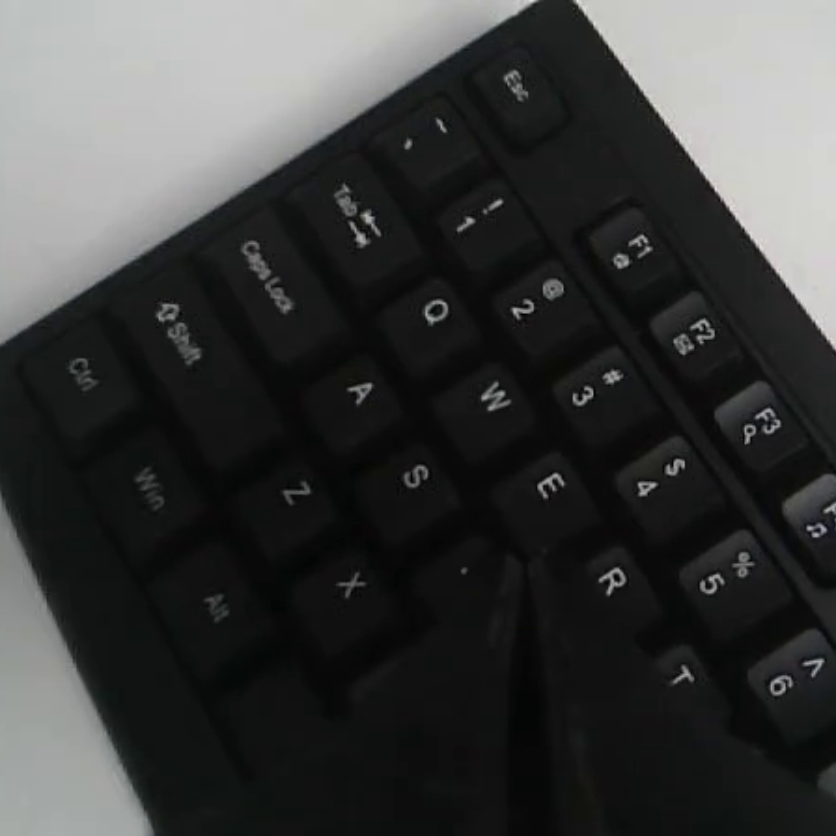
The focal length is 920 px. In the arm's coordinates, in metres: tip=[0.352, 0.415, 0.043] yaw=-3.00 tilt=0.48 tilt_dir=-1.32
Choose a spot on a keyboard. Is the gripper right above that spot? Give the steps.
Keyboard: at (486, 327)
Spot straight below the gripper: (528, 636)
Error right in the image ≈ -0.009 m
Error up in the image ≈ 0.054 m
Image right, in the arm's axes = (cos(yaw), sin(yaw)) = (cos(-3.00), sin(-3.00)) = (-0.990, -0.141)
Image up, in the arm's axes = (-sin(yaw), cos(yaw)) = (0.141, -0.990)
Move = error right × image right + error up × image up = -0.009 × (-0.990, -0.141) + 0.054 × (0.141, -0.990) = (0.017, -0.052) m
Goal = tip + move = (0.352, 0.415) + (0.017, -0.052) = (0.369, 0.363) m
Length of the move = √(0.017² + (-0.052)²) = 0.055 m
Lined up (within 0.02 m)? 0.055 ≥ 0.02, so no
